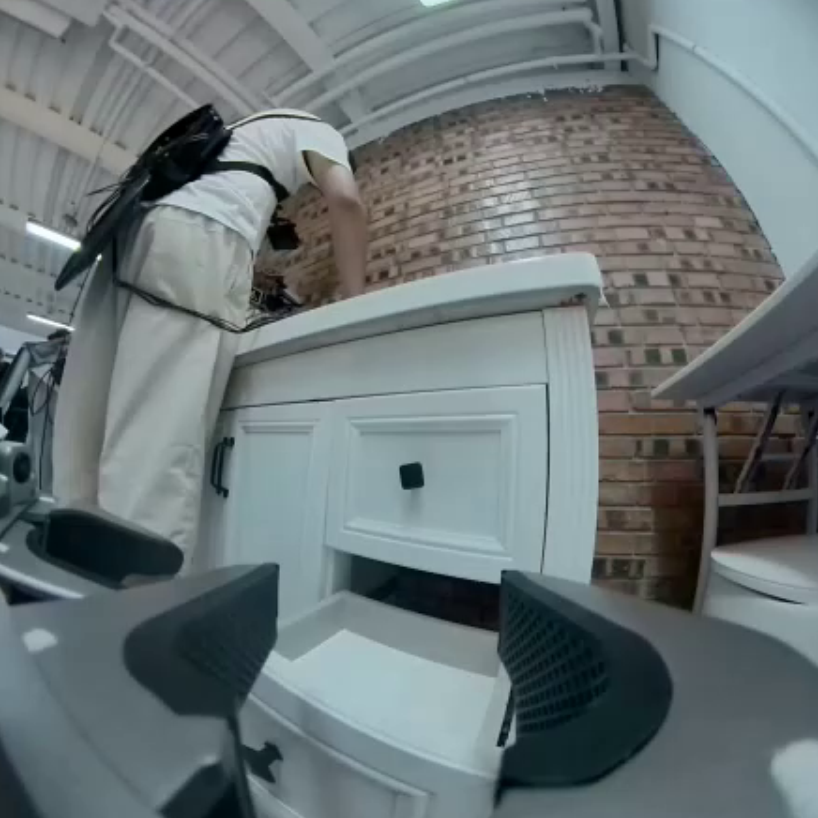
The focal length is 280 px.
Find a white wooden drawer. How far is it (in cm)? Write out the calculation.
Position in the image: (479, 445)
Edge pixels: (433, 570), (442, 392)
Apparent size = sqrt((442 - 433)^2 + (570 - 392)^2) = 178 px
True size: about 21.5 cm
Depth = focal length * true size / apparent size = 280 * 21.5 / 178 = 33.8 cm
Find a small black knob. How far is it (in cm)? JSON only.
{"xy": [411, 471], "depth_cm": 33.5}
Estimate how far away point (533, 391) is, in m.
0.29
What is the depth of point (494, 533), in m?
0.29
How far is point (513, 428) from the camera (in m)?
0.29
